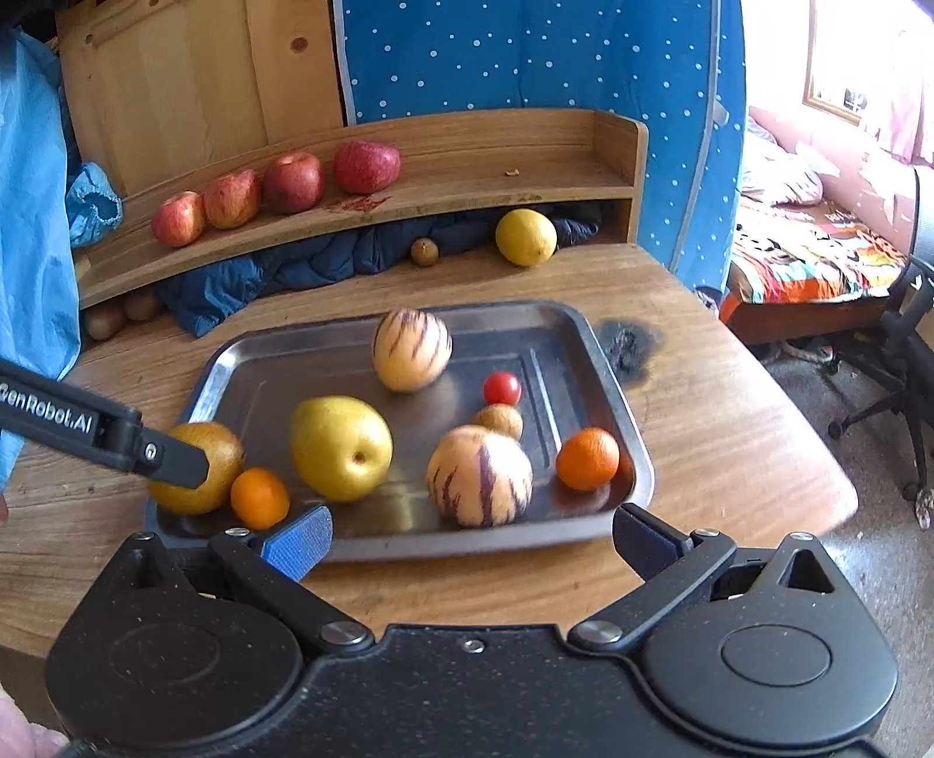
Ranking the objects by how close they appear to the image's bottom edge, closest first, does the yellow lemon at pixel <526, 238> rank above the small red fruit at pixel <501, 388>? no
Assuming identical actual sizes, which would cover more pixels: the yellow lemon or the striped fruit at pixel <478, 472>? the striped fruit
